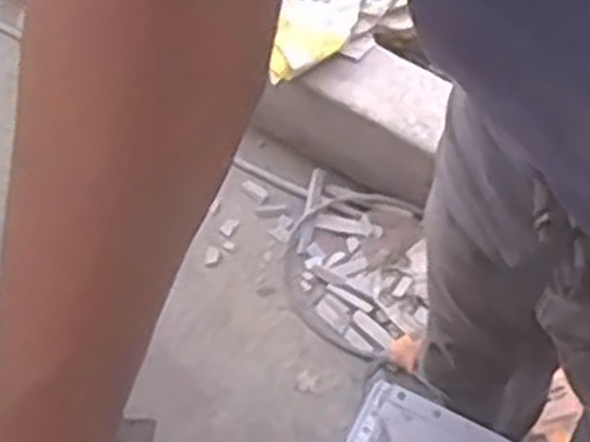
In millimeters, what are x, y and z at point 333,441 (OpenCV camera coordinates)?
(56, 321, 1337)

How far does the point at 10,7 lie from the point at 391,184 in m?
0.780

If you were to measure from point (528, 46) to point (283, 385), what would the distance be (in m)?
1.124

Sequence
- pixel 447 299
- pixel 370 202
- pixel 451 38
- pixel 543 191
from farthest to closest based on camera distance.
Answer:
pixel 370 202
pixel 447 299
pixel 543 191
pixel 451 38

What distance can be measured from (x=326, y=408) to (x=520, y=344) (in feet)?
2.314

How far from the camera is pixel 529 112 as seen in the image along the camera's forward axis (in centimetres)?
30.0

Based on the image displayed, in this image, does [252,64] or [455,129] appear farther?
[455,129]

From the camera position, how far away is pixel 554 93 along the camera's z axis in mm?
276

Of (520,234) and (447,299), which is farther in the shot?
(447,299)

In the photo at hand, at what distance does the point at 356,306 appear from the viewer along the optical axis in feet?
4.634

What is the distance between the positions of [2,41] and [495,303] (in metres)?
1.249

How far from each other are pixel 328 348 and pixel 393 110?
1.204 ft

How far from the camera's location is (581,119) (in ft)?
0.916

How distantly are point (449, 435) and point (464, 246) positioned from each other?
186 mm

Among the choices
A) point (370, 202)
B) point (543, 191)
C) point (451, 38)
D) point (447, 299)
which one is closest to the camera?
point (451, 38)

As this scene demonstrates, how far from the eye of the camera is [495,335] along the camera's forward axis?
697 millimetres

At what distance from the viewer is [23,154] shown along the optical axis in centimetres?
29.9

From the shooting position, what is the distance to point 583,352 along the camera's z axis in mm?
527

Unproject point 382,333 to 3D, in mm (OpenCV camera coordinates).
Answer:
(130, 168, 1384)

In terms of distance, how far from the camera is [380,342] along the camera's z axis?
1.378 metres

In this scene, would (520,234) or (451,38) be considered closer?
(451,38)

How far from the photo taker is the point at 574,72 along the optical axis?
0.258 metres

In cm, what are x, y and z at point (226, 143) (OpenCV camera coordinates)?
(-2.4, -2.6, 31.7)
